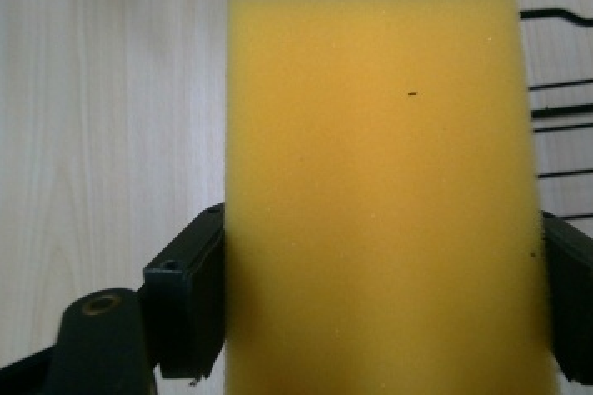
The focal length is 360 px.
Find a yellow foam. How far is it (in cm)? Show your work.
Pixel: (382, 202)
Endpoints: (225, 195), (535, 195)
Span in pixels = 535 - 225 = 310 px
True span ~ 6.1 cm
Distance = focal length * true span / span in pixels = 360 * 6.1 / 310 = 7.1 cm
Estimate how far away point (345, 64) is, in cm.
7.0
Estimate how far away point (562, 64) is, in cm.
18.3
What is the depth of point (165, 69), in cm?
19.8
